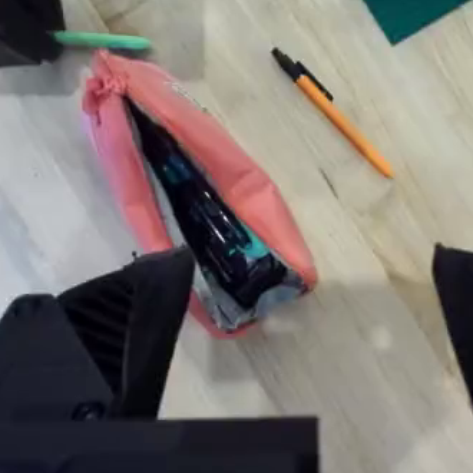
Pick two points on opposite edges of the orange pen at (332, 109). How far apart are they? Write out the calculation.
Actual size: about 14.6 cm
Opposite edges: (274, 47), (393, 174)
Size in the image = sqrt((393 - 274)^2 + (174 - 47)^2) = 174 px
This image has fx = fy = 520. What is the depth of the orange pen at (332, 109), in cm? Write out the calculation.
Depth = focal length * actual size / size in the image = 520 * 14.6 / 174 = 43.6 cm
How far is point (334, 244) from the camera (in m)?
0.441
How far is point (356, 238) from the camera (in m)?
0.443
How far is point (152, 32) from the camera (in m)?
0.442
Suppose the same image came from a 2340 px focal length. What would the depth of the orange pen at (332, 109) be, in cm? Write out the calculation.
Depth = focal length * actual size / size in the image = 2340 * 14.6 / 174 = 196.3 cm
